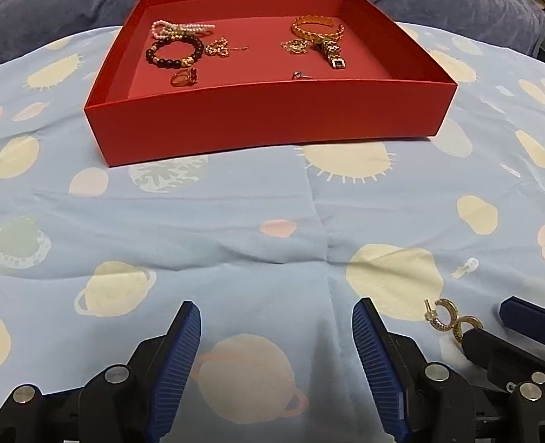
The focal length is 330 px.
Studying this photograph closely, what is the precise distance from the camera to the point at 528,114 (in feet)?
0.931

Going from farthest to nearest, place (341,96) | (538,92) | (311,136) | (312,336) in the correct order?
(538,92) → (311,136) → (341,96) → (312,336)

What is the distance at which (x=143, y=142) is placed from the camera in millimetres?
193

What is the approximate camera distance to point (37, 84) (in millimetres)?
267

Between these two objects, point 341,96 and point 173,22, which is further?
point 173,22

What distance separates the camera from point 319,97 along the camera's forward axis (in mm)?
190

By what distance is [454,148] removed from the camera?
235 mm

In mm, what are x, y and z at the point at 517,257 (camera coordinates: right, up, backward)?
(161, -23, -177)

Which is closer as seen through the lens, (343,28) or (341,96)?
(341,96)

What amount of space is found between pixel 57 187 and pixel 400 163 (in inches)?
9.31

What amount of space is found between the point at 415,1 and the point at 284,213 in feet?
2.838

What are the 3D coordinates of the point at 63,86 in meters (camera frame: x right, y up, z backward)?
(-0.204, 0.131, -0.261)

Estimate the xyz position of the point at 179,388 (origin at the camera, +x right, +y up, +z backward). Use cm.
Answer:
(-2.8, -5.1, -9.1)

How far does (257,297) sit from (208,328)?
2.8cm

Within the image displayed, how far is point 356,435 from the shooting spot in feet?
0.397

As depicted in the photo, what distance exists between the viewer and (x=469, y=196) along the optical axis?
0.205m

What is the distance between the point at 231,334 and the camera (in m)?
0.147

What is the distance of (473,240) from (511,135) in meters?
0.152

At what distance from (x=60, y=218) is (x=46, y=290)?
0.047 metres

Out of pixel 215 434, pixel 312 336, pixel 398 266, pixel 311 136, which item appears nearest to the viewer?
pixel 215 434

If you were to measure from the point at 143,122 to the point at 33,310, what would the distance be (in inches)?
4.91

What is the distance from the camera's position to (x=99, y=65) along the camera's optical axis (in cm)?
28.3

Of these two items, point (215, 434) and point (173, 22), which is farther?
point (173, 22)
